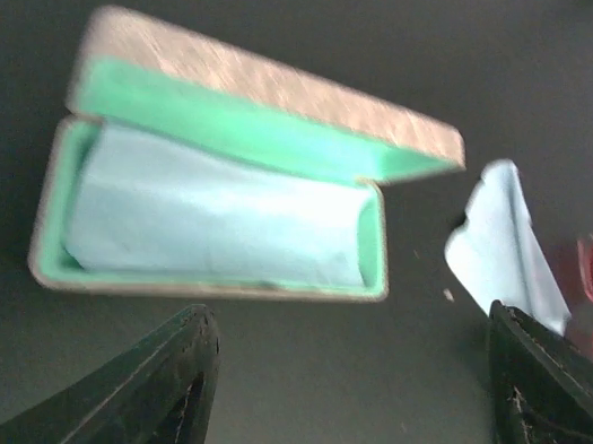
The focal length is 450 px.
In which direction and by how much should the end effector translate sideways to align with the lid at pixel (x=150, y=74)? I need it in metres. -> 0.061 metres to the left
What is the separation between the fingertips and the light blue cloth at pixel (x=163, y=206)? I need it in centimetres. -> about 13.6 centimetres
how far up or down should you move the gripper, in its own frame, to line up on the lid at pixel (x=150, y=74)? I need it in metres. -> 0.042 metres up
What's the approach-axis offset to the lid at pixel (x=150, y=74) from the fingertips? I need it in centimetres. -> about 5.8 centimetres
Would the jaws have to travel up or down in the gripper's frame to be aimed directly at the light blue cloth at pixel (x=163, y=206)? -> down
